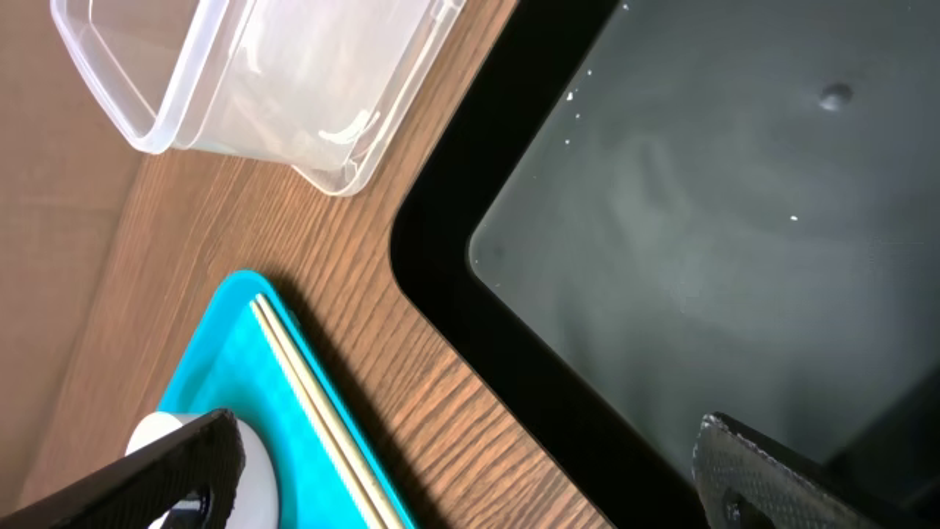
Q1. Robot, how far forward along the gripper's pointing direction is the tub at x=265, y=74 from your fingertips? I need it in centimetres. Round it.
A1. 14 centimetres

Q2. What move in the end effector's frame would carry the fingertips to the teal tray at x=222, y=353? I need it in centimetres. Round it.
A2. Left by 18 centimetres; down by 13 centimetres; forward by 21 centimetres

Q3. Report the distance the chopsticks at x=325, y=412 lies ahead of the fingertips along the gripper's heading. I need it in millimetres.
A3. 131 millimetres

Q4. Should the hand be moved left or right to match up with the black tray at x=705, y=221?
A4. Right

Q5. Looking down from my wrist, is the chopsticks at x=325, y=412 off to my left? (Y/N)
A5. Y

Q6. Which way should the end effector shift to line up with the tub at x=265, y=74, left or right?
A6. Left

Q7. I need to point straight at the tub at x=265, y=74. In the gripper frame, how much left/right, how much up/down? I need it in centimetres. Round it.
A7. Left by 8 centimetres; up by 6 centimetres

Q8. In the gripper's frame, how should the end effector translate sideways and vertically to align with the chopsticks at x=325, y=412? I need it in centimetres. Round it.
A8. Left by 8 centimetres; down by 11 centimetres

